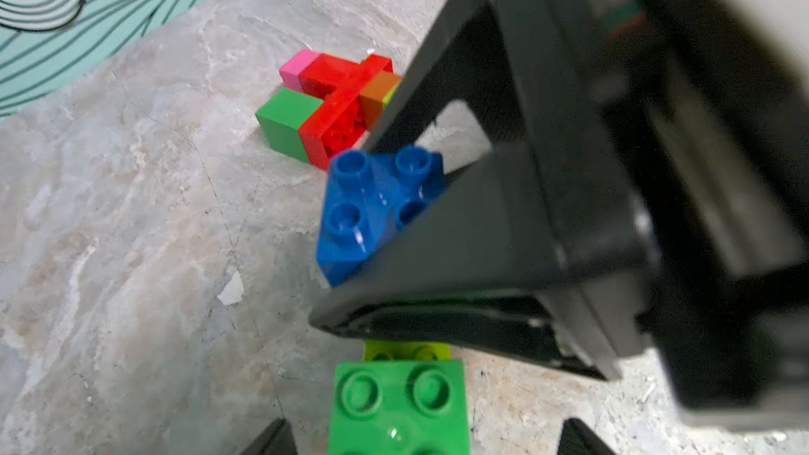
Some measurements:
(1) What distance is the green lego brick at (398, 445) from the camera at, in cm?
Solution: 8.7 cm.
